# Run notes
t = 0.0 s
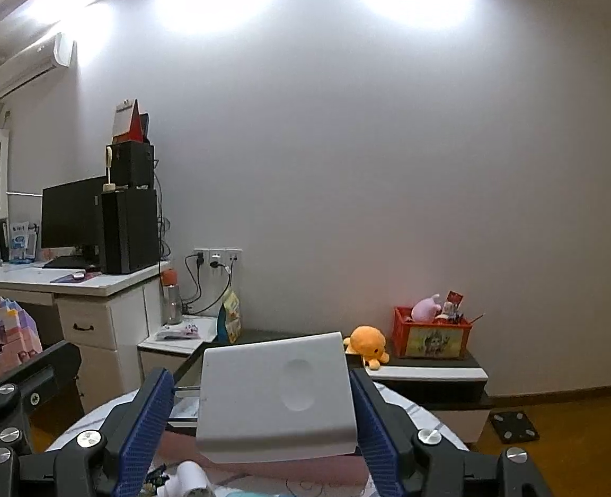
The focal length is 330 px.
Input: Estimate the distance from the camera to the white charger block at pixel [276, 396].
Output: About 0.09 m from the camera.
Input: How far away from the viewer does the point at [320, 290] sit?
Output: Roughly 1.50 m.
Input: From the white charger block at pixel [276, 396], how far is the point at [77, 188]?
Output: Roughly 1.77 m.
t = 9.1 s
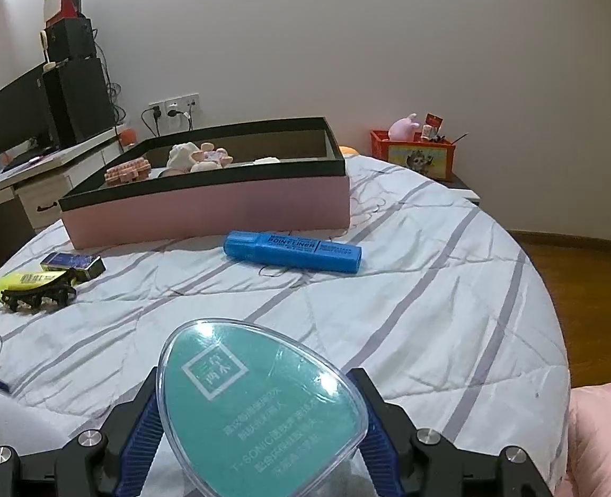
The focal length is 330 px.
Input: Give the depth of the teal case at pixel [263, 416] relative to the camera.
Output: I'd say 0.08 m.
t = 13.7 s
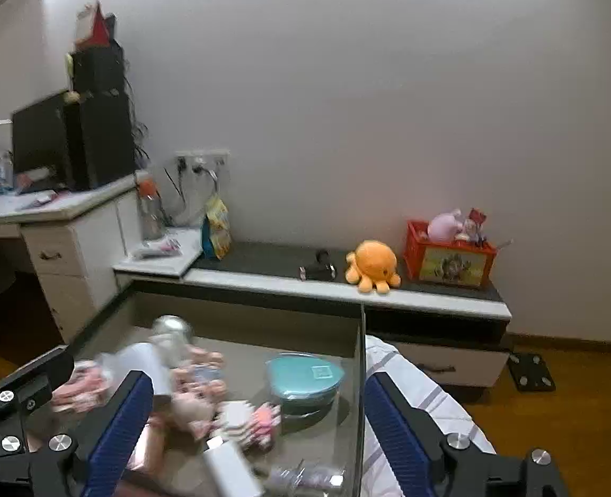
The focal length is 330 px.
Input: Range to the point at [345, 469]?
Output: Somewhere near 0.20 m.
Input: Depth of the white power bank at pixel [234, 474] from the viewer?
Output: About 0.17 m.
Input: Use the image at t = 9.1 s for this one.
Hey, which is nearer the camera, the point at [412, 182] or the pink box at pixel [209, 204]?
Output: Looks like the pink box at pixel [209, 204].
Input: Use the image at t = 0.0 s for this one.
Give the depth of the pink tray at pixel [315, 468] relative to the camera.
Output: Around 0.29 m.
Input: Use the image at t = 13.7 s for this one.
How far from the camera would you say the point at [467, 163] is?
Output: Maybe 1.16 m.
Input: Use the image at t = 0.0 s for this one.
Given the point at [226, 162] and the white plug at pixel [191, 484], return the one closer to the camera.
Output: Should be the white plug at pixel [191, 484].
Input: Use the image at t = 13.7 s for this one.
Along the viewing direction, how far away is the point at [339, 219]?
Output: 1.32 m, roughly.
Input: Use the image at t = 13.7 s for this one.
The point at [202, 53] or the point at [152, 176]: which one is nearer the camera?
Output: I'd say the point at [202, 53].
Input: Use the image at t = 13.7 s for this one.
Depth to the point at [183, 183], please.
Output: Roughly 1.31 m from the viewpoint.
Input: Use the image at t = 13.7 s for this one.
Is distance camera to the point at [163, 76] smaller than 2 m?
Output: yes
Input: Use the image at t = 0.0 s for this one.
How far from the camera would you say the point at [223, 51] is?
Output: I'd say 1.41 m.
